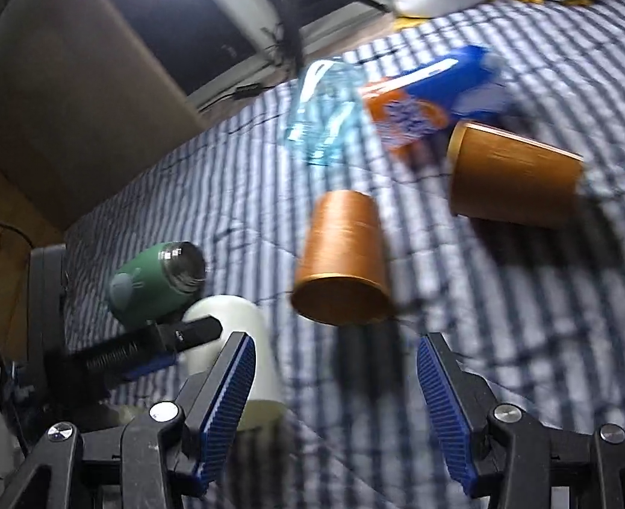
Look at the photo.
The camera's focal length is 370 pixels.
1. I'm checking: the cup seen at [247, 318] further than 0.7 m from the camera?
no
